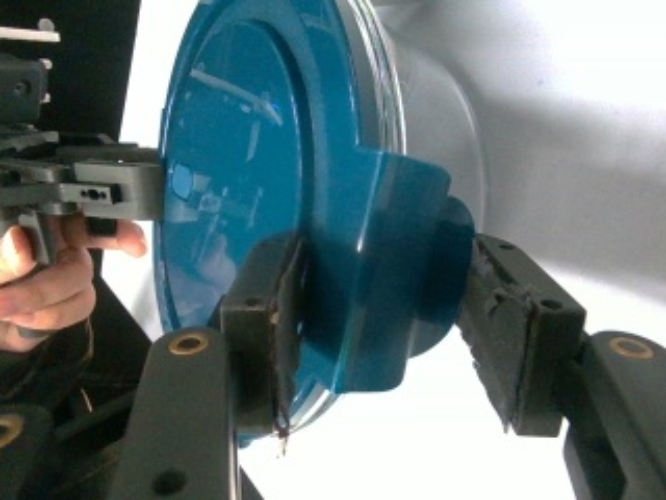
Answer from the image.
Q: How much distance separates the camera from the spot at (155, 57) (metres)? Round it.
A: 0.40
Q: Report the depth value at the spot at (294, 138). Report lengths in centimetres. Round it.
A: 9
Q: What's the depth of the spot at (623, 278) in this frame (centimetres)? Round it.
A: 12
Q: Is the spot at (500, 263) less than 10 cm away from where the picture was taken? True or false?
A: True
